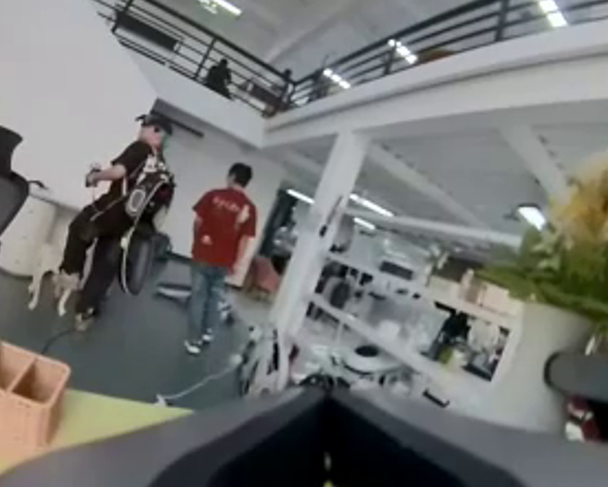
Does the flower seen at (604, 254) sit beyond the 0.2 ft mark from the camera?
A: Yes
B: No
A: Yes
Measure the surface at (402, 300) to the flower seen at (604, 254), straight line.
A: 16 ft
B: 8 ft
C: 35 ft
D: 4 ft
B: 8 ft
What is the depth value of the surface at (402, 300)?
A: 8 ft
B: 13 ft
A: 8 ft
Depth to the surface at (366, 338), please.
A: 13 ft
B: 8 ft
B: 8 ft
